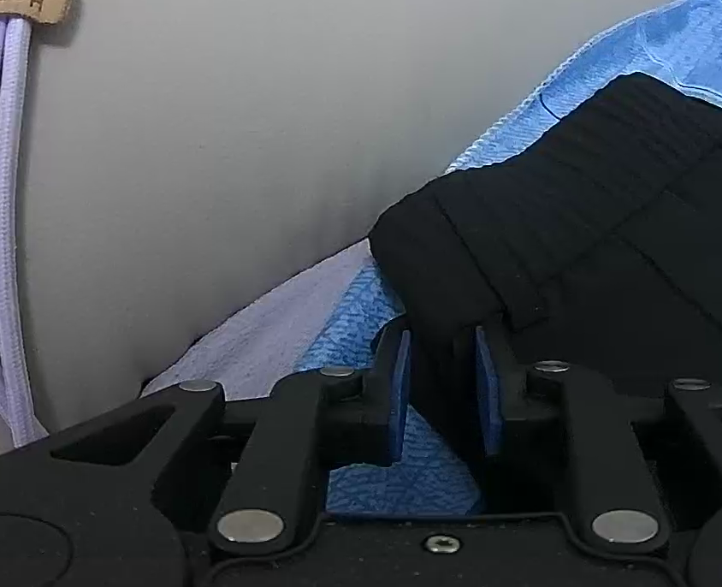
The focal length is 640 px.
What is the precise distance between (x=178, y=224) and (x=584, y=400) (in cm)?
11.4

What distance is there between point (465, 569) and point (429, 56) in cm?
19.5

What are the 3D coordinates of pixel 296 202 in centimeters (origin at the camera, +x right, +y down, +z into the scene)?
(-2.0, -2.7, 18.9)

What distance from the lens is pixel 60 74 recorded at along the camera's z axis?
0.14 meters

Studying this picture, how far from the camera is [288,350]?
0.17 m

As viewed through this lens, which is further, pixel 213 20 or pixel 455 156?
pixel 455 156

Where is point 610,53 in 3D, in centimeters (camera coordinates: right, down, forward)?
(12.5, -11.9, 28.4)

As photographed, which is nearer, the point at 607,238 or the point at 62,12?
the point at 62,12

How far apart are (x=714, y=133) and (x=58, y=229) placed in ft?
0.67

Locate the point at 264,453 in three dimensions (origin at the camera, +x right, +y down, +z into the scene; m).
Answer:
(-0.013, 0.021, 0.081)

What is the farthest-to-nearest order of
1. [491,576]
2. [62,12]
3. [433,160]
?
1. [433,160]
2. [62,12]
3. [491,576]

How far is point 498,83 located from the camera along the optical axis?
0.24m

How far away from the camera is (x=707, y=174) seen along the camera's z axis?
7.08 inches

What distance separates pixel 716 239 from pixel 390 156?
4.34 inches

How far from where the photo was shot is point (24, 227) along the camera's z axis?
0.14 m

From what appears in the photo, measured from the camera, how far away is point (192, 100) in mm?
161

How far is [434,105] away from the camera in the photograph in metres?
0.22

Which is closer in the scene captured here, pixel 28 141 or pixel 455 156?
pixel 28 141

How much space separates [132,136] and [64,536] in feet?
0.38

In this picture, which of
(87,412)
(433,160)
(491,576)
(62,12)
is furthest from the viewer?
(433,160)

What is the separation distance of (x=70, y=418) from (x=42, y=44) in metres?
0.09

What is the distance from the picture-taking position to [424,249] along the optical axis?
164 mm

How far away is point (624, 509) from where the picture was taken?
0.209 feet
